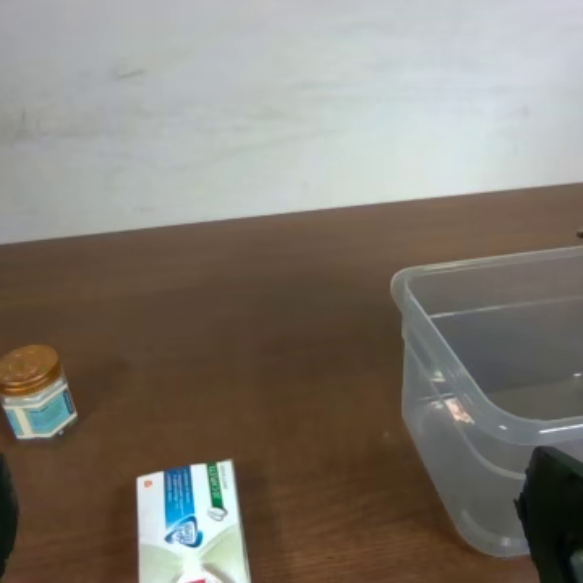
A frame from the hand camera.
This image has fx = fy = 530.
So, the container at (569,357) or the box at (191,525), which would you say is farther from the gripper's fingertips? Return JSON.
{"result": "container"}

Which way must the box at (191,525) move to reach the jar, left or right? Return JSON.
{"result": "left"}

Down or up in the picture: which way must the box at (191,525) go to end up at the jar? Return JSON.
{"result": "up"}

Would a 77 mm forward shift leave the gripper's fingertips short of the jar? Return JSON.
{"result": true}

